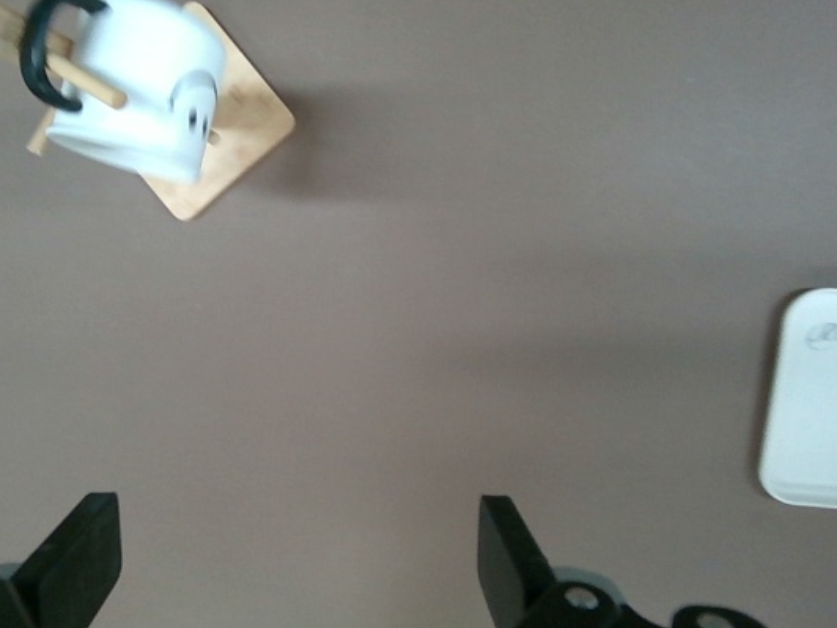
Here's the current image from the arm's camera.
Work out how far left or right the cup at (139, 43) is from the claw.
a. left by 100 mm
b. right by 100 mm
a
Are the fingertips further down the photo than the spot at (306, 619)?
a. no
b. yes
a
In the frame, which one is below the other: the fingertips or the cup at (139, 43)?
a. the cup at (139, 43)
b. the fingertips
b
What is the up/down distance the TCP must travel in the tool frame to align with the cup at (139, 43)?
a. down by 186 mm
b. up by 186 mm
b
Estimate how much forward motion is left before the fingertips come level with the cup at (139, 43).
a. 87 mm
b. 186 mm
b
